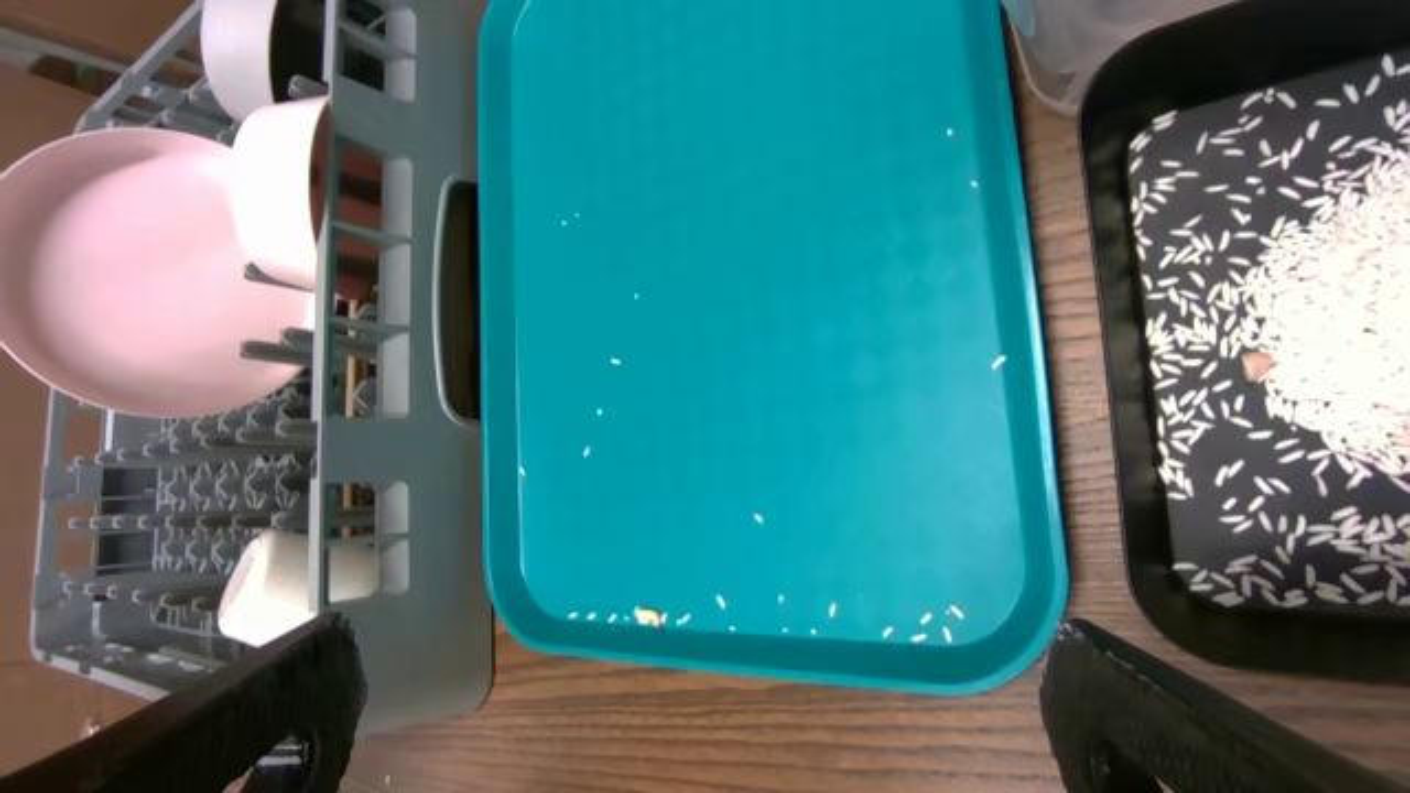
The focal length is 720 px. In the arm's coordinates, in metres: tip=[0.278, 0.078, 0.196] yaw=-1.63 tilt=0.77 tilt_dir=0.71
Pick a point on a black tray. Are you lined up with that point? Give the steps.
Black tray: at (1261, 42)
Where the gripper would land if it went straight down: (1007, 536)
Error right in the image ≈ 0.080 m
Error up in the image ≈ 0.151 m
Image right, in the arm's axes = (cos(yaw), sin(yaw)) = (cos(-1.63), sin(-1.63)) = (-0.059, -0.998)
Image up, in the arm's axes = (-sin(yaw), cos(yaw)) = (0.998, -0.059)
Move = error right · image right + error up · image up = 0.080 · (-0.059, -0.998) + 0.151 · (0.998, -0.059) = (0.146, -0.089) m
Goal = tip + move = (0.278, 0.078) + (0.146, -0.089) = (0.424, -0.011) m
Length of the move = √(0.146² + (-0.089)²) = 0.171 m
Lined up (within 0.02 m)? 0.171 ≥ 0.02, so no
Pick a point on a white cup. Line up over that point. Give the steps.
White cup: at (267, 609)
Where the gripper would land if it went straight down: (1007, 536)
Error right in the image ≈ -0.335 m
Error up in the image ≈ -0.051 m
Image right, in the arm's axes = (cos(yaw), sin(yaw)) = (cos(-1.63), sin(-1.63)) = (-0.059, -0.998)
Image up, in the arm's axes = (-sin(yaw), cos(yaw)) = (0.998, -0.059)
Move = error right · image right + error up · image up = -0.335 · (-0.059, -0.998) + (-0.051) · (0.998, -0.059) = (-0.031, 0.337) m
Goal = tip + move = (0.278, 0.078) + (-0.031, 0.337) = (0.247, 0.415) m
Length of the move = √((-0.031)² + 0.337²) = 0.338 m
Lined up to begin with (within 0.02 m)? 0.338 ≥ 0.02, so no
